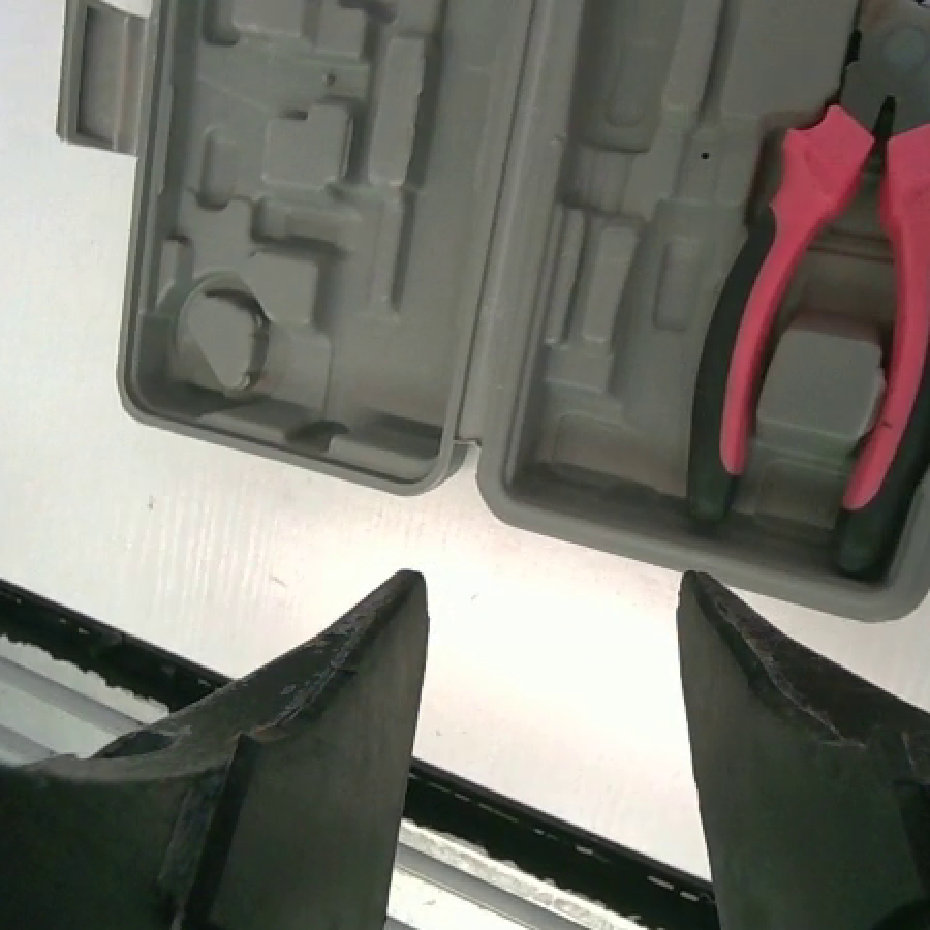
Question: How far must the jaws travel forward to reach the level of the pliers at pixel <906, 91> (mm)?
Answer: I'd say 108 mm.

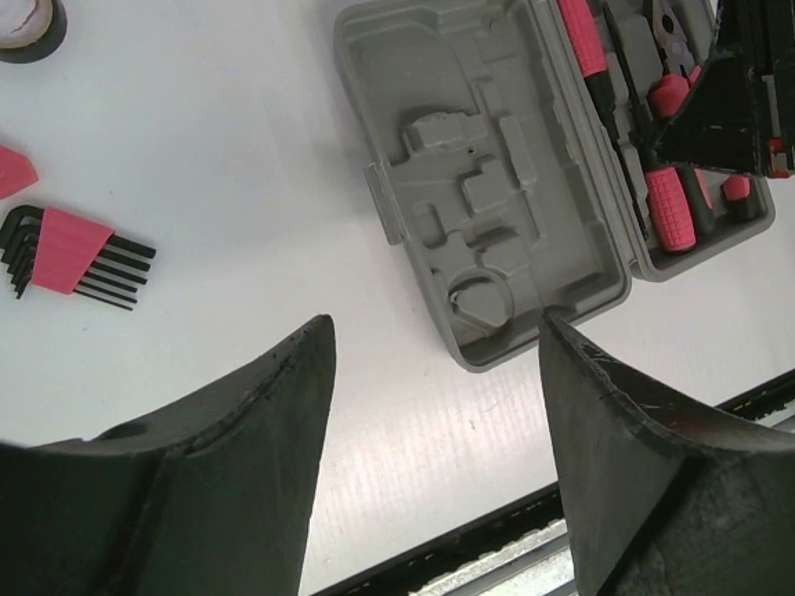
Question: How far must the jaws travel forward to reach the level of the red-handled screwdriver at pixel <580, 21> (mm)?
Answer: I'd say 231 mm.

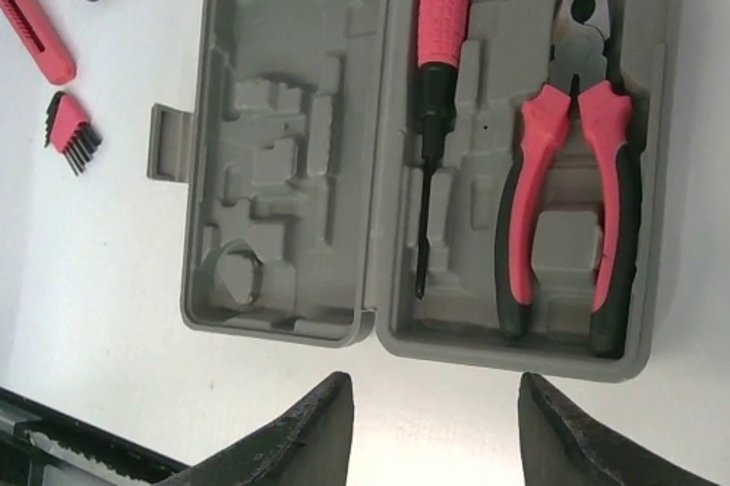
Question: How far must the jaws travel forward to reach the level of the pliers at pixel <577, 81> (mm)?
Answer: I'd say 141 mm.

